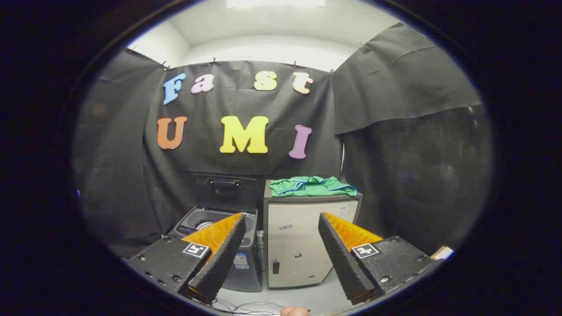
how far the spot at (167, 179) from the small cabinet @ (303, 246)
A) 70.4 centimeters
B) 124.6 centimeters
B
Quick one: the spot at (297, 82) nearer the lens than the small cabinet @ (303, 246)?
A) No
B) Yes
A
In this picture, how far from the camera is the spot at (314, 187)?
A) 24.9 centimeters
B) 36.8 centimeters
C) 80.7 centimeters
D) 54.5 centimeters
D
